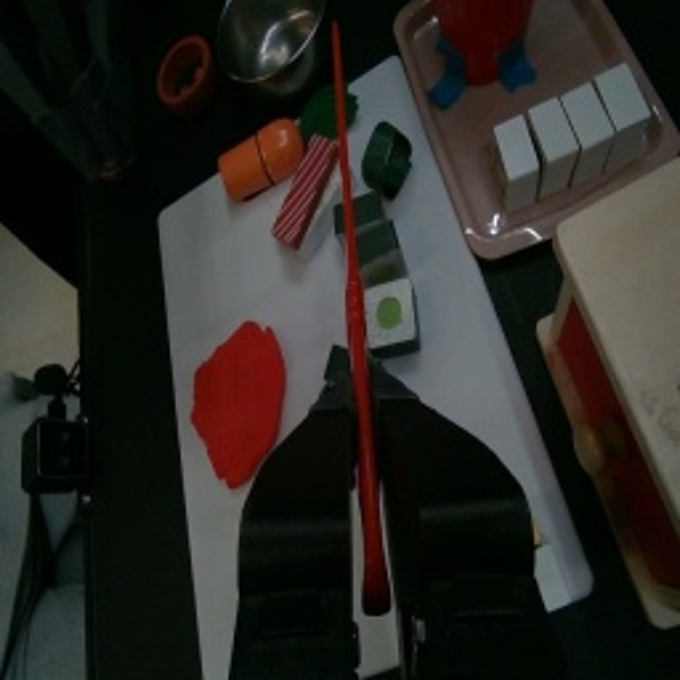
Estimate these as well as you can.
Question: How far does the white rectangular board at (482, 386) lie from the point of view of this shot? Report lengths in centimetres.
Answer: 28.5

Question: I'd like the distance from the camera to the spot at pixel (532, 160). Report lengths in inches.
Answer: 10.9

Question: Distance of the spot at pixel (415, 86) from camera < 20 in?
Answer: yes

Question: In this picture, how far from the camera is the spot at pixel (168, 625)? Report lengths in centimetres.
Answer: 31.3

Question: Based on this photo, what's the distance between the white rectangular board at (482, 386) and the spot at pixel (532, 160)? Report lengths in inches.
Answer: 4.6

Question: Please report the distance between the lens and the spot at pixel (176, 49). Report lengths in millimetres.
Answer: 437

